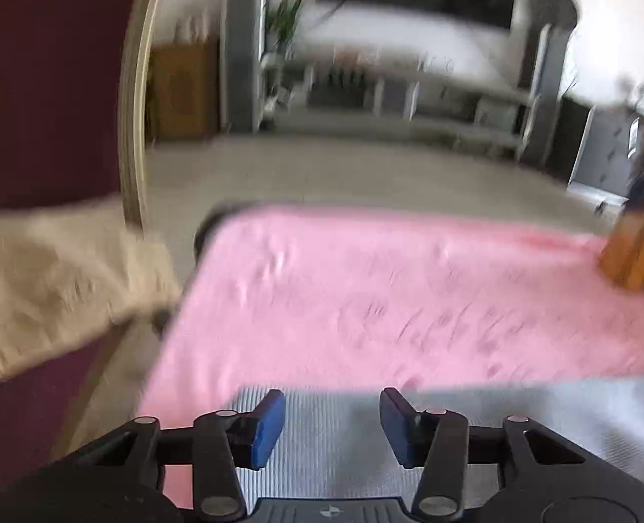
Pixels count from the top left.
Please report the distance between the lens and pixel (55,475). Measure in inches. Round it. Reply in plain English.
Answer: The distance from the camera to pixel (55,475) is 2 inches.
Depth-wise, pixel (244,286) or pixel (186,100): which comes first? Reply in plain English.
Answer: From the camera's viewpoint, the closer of pixel (244,286) and pixel (186,100) is pixel (244,286).
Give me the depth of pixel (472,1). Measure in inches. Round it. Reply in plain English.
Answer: The distance between the lens and pixel (472,1) is 69 inches.
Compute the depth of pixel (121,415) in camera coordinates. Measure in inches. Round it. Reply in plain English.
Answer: The estimated depth of pixel (121,415) from the camera is 10 inches.
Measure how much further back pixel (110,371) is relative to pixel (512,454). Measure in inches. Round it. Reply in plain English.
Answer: Compared with pixel (512,454), pixel (110,371) is farther from the lens by 8 inches.
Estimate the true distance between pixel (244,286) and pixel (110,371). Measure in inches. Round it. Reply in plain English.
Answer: From pixel (244,286) to pixel (110,371) it is 7 inches.
